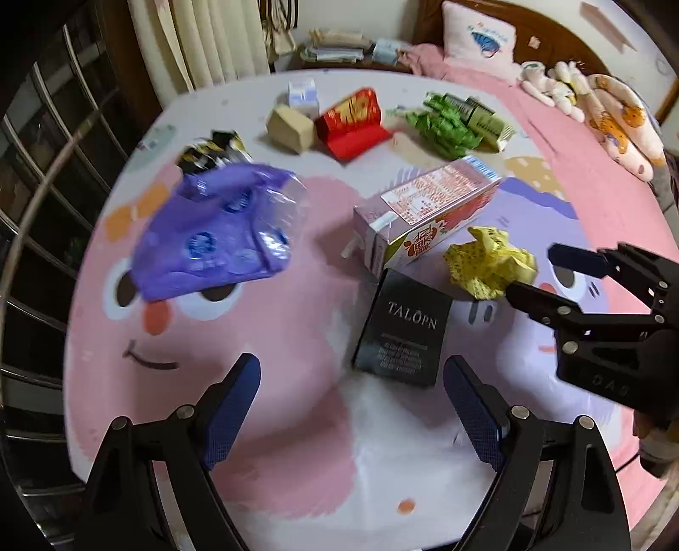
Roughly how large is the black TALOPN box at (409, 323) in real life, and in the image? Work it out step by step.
True span ~ 6.7 cm
Edges: (390, 380), (423, 283)
Apparent span = sqrt((423 - 390)**2 + (380 - 283)**2) = 102 px
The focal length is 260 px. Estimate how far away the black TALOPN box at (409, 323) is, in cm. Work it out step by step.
Distance = focal length * true span / apparent span = 260 * 6.7 / 102 = 17.1 cm
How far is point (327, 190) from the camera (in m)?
0.235
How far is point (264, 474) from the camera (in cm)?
14.9
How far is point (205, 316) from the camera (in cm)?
18.9
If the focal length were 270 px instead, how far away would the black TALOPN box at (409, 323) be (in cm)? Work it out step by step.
Distance = focal length * true span / apparent span = 270 * 6.7 / 102 = 17.7 cm
